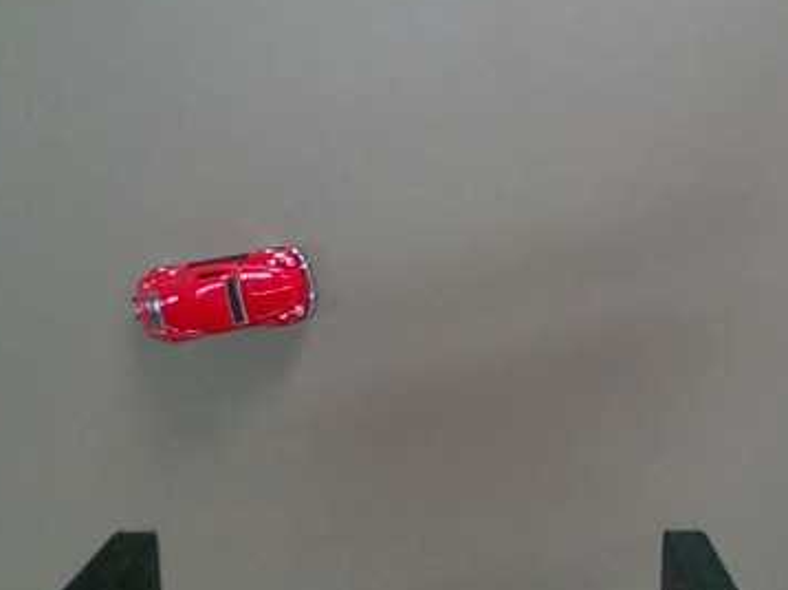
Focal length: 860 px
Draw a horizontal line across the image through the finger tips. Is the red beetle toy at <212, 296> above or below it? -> Above.
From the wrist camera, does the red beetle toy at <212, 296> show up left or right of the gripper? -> Left.
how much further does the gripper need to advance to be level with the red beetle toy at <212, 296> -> About 334 mm.
